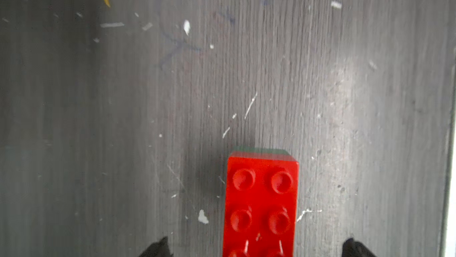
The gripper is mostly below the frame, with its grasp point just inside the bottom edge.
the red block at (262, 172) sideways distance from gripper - Right 0.2in.
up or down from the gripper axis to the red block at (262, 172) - Up.
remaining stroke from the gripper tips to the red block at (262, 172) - 0.6in.
